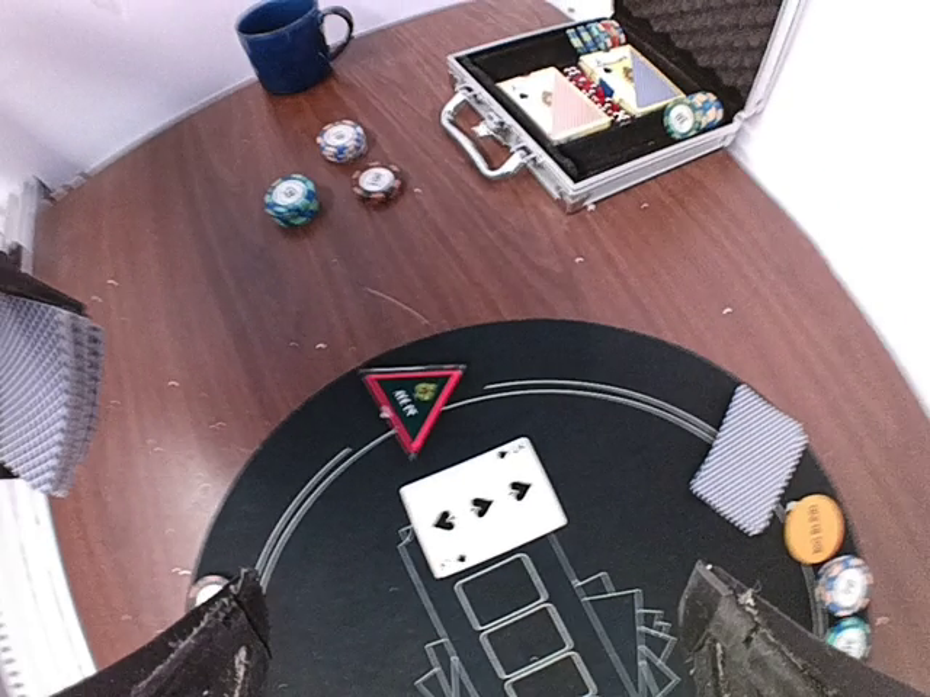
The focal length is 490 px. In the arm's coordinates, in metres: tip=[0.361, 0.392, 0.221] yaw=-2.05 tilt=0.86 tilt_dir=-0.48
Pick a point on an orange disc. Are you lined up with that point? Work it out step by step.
Orange disc: pixel (814, 529)
Spot straight below the gripper: (482, 580)
Offset right in the picture ≈ 0.233 m
Offset up in the picture ≈ 0.007 m
Picture right, in the arm's axes = (cos(yaw), sin(yaw)) = (cos(-2.05), sin(-2.05)) = (-0.461, -0.887)
Picture up, in the arm's axes = (-sin(yaw), cos(yaw)) = (0.887, -0.461)
Move = offset right · picture right + offset up · picture up = 0.233 · (-0.461, -0.887) + 0.007 · (0.887, -0.461) = (-0.101, -0.210) m
New position = tip + move = (0.361, 0.392) + (-0.101, -0.210) = (0.260, 0.182) m
Length of the move = √((-0.101)² + (-0.210)²) = 0.233 m
Lined up (within 0.02 m)? 0.233 ≥ 0.02, so no
